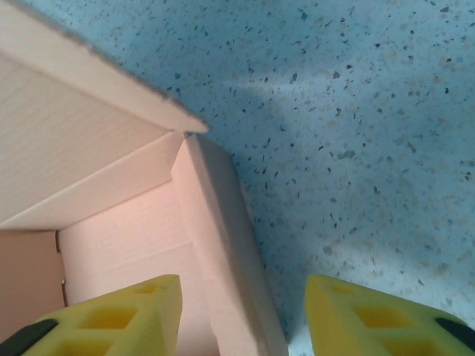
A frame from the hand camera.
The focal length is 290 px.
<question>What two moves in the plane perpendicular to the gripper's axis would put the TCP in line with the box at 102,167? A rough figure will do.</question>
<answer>2 inches to the left, then 1 inch up</answer>
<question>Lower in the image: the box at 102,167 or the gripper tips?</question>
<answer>the gripper tips</answer>
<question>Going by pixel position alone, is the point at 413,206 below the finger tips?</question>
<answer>no</answer>
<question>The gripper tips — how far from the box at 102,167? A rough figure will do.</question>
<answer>3 inches</answer>
